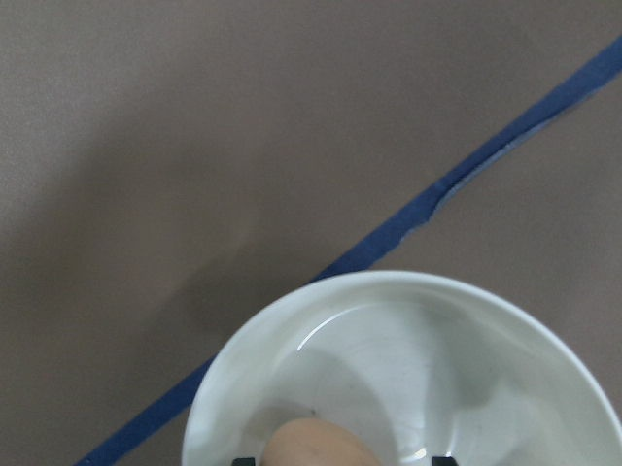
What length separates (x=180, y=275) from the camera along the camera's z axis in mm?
176

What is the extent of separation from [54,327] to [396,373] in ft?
0.45

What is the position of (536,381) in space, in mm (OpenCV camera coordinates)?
(79, 51, 159)

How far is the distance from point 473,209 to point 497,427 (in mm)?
79

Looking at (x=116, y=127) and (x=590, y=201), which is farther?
(x=116, y=127)

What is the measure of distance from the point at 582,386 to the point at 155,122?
181 mm

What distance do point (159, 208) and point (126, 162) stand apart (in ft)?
0.07

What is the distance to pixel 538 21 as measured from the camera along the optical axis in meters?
0.15

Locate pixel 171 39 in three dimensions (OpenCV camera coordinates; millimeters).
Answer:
(-53, -75, 172)

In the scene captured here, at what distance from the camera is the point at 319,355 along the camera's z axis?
0.17 metres

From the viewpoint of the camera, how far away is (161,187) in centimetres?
17.5

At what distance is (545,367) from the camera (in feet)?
0.52

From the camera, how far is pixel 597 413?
151mm

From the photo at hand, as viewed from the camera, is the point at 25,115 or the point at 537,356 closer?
the point at 537,356

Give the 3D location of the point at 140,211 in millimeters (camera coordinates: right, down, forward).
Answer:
(-67, -10, 177)

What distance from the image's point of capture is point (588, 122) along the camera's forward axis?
153mm

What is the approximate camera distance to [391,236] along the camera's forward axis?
0.545 ft

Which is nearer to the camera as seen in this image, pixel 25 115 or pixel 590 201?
pixel 590 201

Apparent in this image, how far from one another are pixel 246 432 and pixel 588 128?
162mm

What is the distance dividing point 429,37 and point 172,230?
118 millimetres

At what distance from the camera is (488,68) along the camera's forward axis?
15.7 cm
